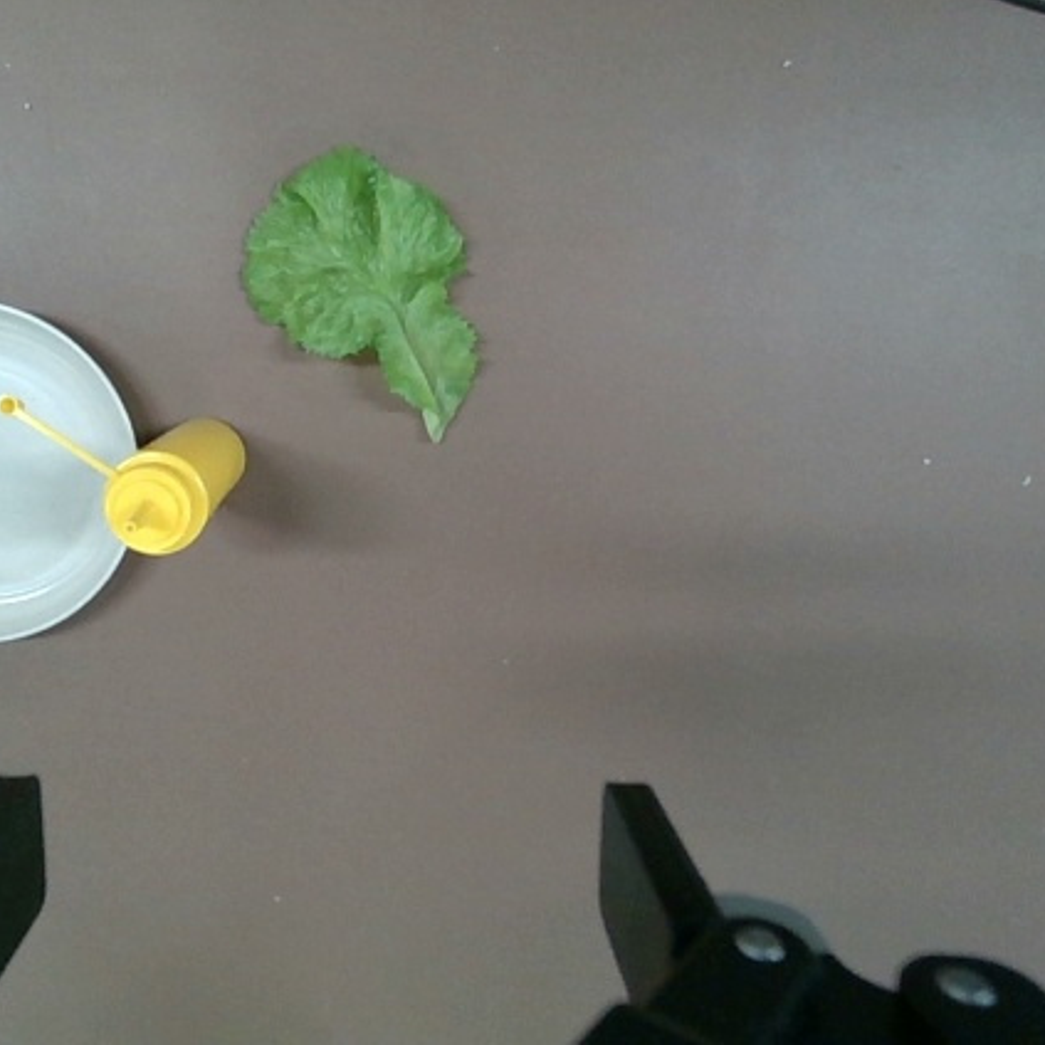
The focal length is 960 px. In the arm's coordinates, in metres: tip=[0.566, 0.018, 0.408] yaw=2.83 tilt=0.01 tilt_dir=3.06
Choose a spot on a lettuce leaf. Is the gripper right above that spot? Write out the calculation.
Lettuce leaf: pixel (352, 253)
Spot straight below the gripper: (360, 478)
Error right in the picture: about -0.002 m
Error up in the picture: about 0.131 m
Picture right, in the arm's axes = (cos(yaw), sin(yaw)) = (cos(2.83), sin(2.83)) = (-0.952, 0.307)
Picture up, in the arm's axes = (-sin(yaw), cos(yaw)) = (-0.307, -0.952)
Move = error right * picture right + error up * picture up = -0.002 * (-0.952, 0.307) + 0.131 * (-0.307, -0.952) = (-0.038, -0.125) m
New position = tip + move = (0.566, 0.018) + (-0.038, -0.125) = (0.528, -0.107) m
Distance to move = sqrt((-0.038)^2 + (-0.125)^2) = 0.131 m
Lined up (within 0.02 m)? 0.131 >= 0.02, so no
